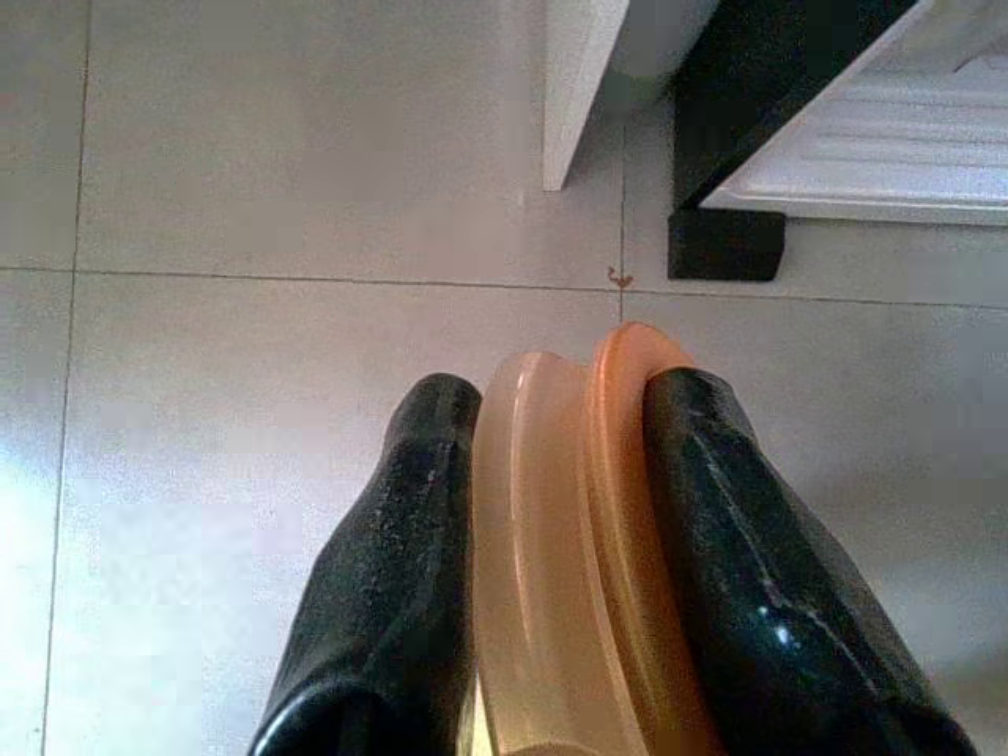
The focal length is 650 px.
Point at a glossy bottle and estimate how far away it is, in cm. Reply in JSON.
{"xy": [767, 637], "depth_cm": 5.6}
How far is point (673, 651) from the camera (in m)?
0.068
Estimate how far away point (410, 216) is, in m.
0.703
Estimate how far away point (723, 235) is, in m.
0.692
